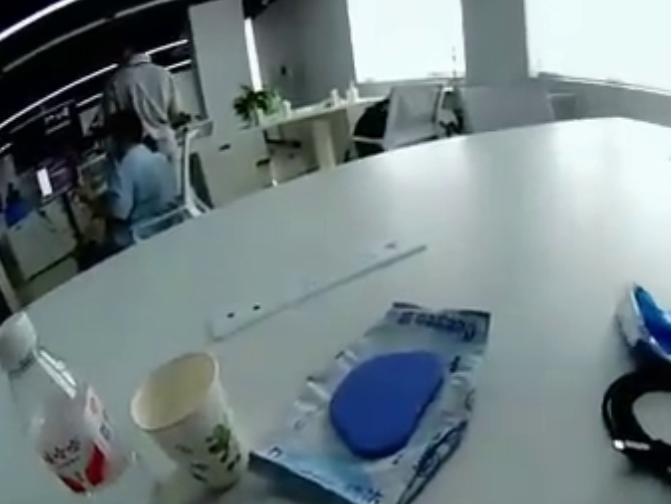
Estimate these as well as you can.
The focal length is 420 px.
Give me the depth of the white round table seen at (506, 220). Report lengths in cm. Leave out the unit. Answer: 58.9
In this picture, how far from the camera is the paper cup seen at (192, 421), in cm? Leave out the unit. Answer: 23.5
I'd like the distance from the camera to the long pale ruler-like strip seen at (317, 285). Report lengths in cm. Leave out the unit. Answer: 51.2
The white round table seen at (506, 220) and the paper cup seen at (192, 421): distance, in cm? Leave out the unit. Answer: 51.5
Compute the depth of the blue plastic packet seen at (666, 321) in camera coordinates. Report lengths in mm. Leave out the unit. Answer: 274
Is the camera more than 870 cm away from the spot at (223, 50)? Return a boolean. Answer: false
